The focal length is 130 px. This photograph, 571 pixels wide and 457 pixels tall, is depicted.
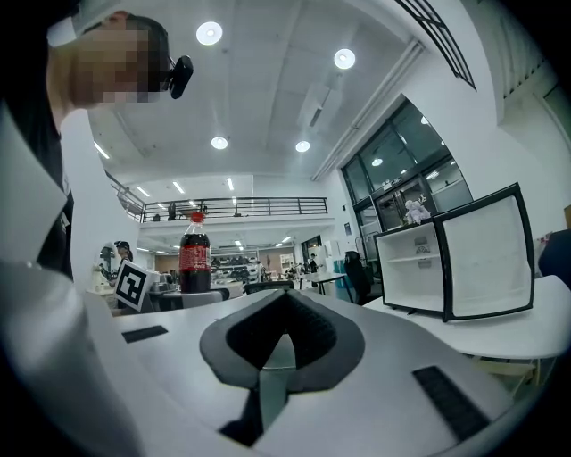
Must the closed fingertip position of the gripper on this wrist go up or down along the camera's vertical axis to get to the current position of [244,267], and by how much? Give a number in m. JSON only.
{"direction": "down", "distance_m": 1.467}

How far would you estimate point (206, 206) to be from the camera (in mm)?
4567

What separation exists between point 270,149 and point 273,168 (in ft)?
2.958

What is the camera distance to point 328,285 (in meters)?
4.234

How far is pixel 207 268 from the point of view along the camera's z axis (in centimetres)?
22.6

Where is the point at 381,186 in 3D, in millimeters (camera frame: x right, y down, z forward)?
(2836, -1119, 3479)

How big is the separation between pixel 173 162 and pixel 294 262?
6032 mm

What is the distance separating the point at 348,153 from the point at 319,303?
5224 millimetres

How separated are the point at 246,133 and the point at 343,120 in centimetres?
307.8

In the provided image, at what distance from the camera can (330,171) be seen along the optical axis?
522.0 centimetres

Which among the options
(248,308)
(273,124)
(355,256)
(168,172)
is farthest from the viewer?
(168,172)

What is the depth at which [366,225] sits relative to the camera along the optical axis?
4160 millimetres

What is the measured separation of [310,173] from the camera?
228.71 inches

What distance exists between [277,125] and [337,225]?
409.1 centimetres

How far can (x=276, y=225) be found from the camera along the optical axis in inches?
186.81

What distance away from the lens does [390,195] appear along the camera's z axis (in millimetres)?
3268

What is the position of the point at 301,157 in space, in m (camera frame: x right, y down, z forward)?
(0.558, -2.549, 4.889)

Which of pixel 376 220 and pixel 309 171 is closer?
pixel 376 220

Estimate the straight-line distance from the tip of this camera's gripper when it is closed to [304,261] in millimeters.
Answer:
5555

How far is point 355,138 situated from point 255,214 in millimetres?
4265

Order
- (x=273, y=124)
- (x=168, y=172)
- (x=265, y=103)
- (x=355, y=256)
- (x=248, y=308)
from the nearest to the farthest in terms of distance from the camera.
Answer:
1. (x=248, y=308)
2. (x=355, y=256)
3. (x=265, y=103)
4. (x=273, y=124)
5. (x=168, y=172)

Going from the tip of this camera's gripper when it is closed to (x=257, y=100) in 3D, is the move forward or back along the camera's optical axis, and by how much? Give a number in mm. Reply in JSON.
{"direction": "forward", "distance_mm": 2627}

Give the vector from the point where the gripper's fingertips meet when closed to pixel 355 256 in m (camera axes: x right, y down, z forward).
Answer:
(0.978, 0.415, 1.646)

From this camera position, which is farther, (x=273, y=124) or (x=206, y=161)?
(x=206, y=161)

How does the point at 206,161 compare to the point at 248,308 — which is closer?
the point at 248,308

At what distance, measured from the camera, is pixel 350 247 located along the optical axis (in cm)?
448.6

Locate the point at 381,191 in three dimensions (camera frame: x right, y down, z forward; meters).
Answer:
(2.790, -0.943, 3.442)
